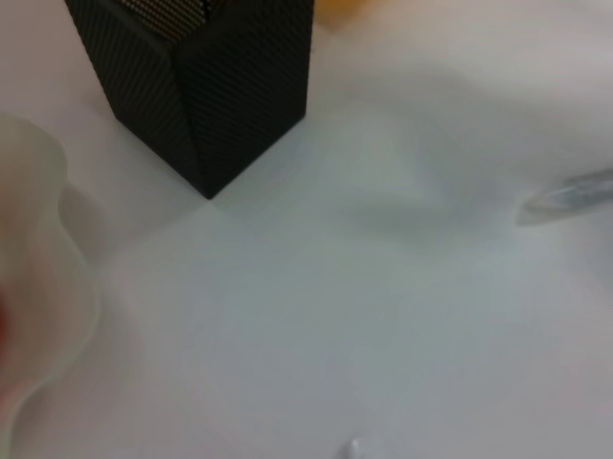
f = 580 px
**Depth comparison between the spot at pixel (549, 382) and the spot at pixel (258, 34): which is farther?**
spot at pixel (549, 382)

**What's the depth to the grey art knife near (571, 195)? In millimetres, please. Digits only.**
294

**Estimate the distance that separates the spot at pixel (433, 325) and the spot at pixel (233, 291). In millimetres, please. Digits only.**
93

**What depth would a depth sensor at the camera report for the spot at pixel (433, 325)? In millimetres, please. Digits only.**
268

